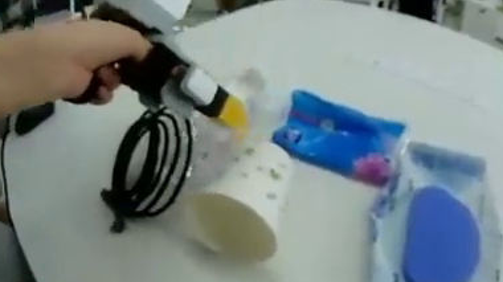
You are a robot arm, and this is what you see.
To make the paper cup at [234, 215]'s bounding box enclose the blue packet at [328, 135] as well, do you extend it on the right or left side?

right

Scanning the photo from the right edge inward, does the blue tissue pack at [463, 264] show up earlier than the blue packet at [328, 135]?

yes

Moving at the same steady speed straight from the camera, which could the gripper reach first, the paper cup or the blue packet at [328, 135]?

the paper cup

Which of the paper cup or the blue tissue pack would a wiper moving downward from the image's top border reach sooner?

the paper cup

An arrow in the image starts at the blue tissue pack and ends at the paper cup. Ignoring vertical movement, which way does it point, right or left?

left

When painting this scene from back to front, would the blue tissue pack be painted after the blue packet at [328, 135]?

yes

